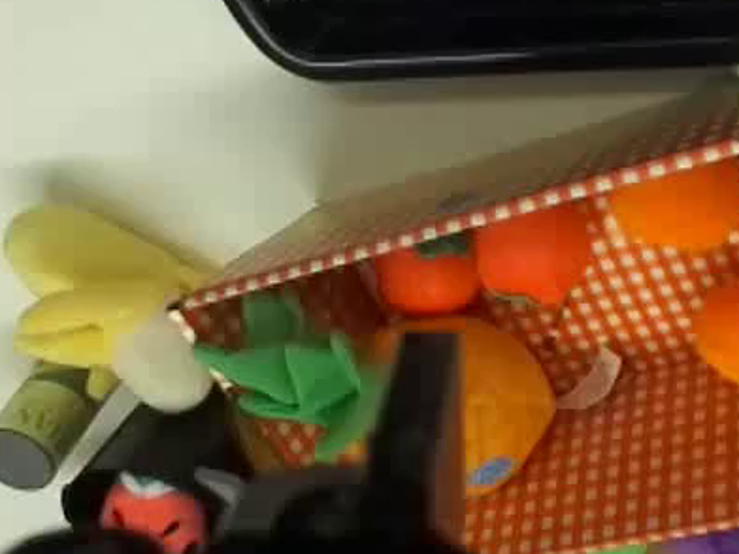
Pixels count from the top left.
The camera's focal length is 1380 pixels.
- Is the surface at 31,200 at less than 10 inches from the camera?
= no
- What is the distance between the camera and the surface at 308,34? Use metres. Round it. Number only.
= 0.60
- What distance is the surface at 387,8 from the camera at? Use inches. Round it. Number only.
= 23
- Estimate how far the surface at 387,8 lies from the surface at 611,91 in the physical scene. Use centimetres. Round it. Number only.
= 10
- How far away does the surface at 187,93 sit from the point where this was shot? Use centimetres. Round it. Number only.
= 66
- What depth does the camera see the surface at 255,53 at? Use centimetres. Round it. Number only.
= 64
